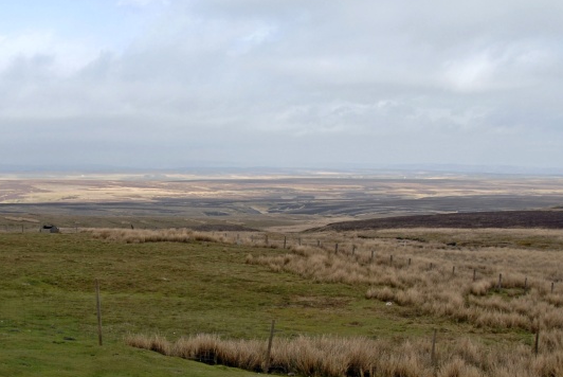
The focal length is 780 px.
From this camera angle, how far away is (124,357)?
1612 cm

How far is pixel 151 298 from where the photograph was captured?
27.8 m

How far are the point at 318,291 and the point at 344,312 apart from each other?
394cm

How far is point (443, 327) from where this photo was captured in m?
25.8

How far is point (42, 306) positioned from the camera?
24143mm

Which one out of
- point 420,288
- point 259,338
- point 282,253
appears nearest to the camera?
point 259,338

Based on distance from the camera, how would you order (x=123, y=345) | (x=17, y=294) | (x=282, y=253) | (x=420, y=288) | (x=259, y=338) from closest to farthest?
1. (x=123, y=345)
2. (x=259, y=338)
3. (x=17, y=294)
4. (x=420, y=288)
5. (x=282, y=253)

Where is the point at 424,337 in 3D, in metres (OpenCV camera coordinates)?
(4.31, 4.50, 23.63)

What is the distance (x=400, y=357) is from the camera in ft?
61.5

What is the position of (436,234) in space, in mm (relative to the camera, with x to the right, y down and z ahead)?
(14273, 4329, 73061)

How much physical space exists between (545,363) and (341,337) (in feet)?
18.7

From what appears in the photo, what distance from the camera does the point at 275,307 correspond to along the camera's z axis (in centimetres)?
2767

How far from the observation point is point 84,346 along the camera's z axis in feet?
56.7

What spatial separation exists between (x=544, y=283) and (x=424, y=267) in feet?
19.7

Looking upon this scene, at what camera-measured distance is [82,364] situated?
15.2 metres

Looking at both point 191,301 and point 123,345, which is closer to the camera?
point 123,345

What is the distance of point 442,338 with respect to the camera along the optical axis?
2353 centimetres

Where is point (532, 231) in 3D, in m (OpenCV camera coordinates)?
(24.24, 4.24, 77.19)

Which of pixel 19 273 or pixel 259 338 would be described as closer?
pixel 259 338

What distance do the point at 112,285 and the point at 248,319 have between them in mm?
7047

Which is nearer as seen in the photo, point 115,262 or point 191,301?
point 191,301

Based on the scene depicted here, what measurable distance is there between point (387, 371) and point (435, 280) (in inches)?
663

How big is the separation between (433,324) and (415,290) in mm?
4690
